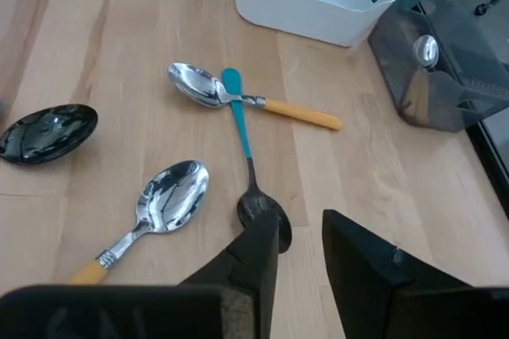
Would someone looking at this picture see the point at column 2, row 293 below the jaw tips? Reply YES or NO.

YES

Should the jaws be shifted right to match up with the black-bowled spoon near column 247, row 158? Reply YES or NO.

NO

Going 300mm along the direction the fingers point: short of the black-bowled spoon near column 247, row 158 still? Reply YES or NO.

NO

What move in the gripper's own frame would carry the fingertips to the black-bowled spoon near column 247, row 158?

30mm to the left; 35mm down; 171mm forward

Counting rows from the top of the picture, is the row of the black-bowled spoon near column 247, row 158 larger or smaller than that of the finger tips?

smaller

